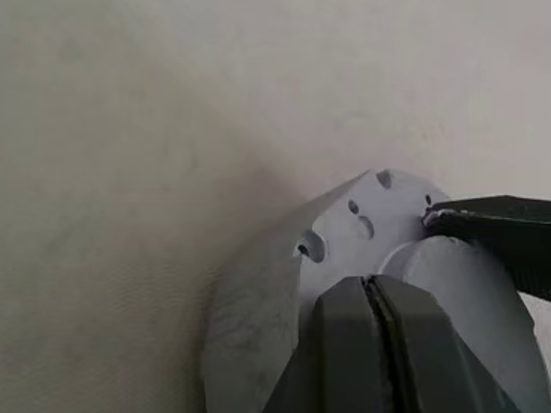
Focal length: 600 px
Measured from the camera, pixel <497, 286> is 0.141 meters away.
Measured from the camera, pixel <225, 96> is 0.153 meters away.
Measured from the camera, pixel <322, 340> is 0.074 meters away.
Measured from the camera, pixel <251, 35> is 0.170 meters away.
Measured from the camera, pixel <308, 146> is 0.171 meters away.
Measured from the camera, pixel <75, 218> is 0.110 meters away.
